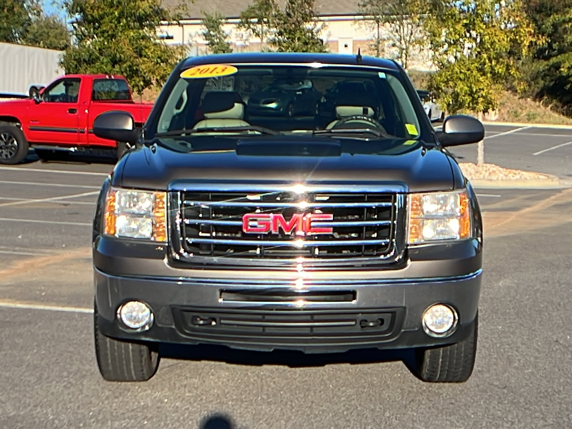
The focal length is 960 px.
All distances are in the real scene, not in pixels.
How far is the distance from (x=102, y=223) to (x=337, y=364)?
5.67 feet

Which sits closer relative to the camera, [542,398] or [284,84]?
[542,398]

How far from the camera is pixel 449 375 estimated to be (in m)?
5.13

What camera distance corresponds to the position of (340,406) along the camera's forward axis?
16.0 ft

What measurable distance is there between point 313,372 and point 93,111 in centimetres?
1443

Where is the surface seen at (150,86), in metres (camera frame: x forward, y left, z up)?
(26.72, 3.76, 3.56)

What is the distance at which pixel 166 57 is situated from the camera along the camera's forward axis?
2617cm

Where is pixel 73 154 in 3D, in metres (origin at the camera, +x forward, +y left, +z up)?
(22.57, 4.98, 1.40)

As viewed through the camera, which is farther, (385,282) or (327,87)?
(327,87)

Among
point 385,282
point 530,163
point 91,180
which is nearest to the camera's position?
point 385,282

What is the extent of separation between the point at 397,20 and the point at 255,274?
145 feet

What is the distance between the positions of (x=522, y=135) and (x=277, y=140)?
97.4 ft

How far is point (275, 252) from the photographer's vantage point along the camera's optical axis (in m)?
4.53

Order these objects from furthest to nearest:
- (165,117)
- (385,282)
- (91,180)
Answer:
1. (91,180)
2. (165,117)
3. (385,282)

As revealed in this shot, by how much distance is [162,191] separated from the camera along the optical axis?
4552 mm

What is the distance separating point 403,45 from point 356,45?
1268 centimetres

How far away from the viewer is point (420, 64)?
57.6m

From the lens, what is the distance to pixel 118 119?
593 centimetres

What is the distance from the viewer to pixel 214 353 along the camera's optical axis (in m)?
5.86

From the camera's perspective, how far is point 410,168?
186 inches

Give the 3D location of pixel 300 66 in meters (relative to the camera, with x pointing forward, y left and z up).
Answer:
(6.20, -0.09, 0.96)

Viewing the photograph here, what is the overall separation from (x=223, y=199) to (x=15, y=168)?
617 inches

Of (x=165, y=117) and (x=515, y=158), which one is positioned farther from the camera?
(x=515, y=158)
